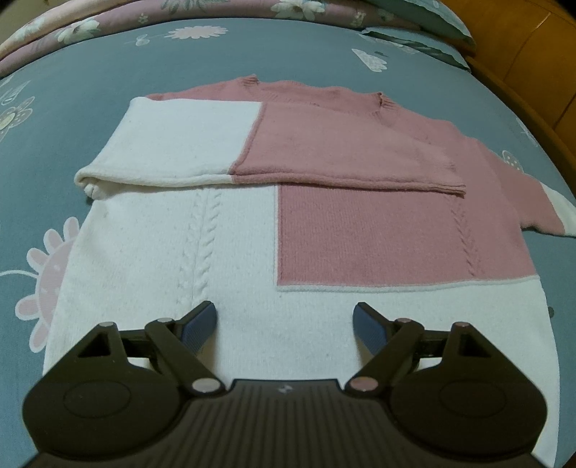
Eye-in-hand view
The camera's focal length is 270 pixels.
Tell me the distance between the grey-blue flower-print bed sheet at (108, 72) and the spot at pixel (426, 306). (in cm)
57.0 cm
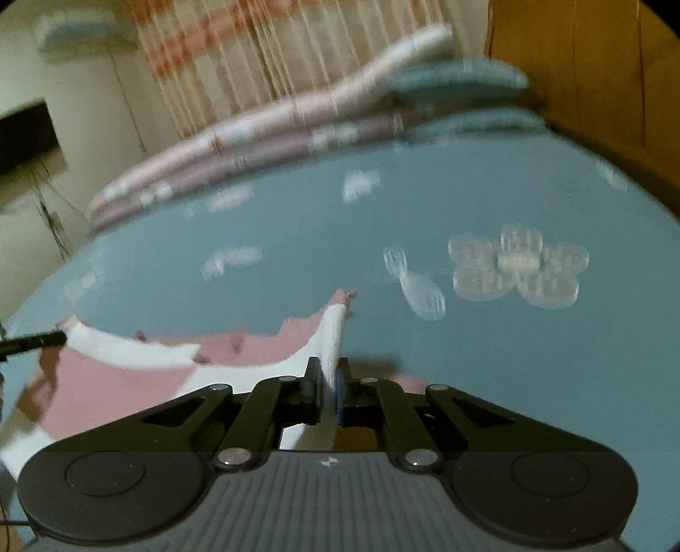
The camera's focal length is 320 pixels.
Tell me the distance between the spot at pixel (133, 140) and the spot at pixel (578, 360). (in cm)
301.2 cm
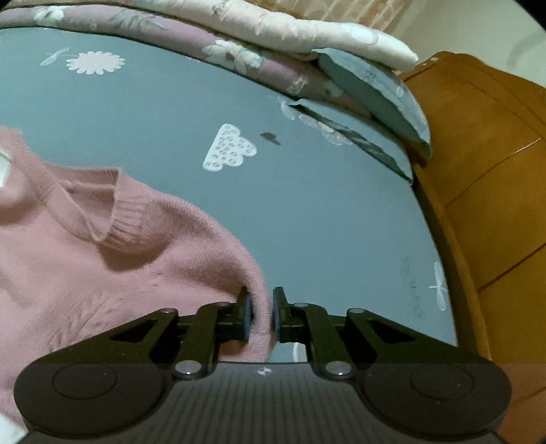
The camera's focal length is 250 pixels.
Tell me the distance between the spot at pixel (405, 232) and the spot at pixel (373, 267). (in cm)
18.4 cm
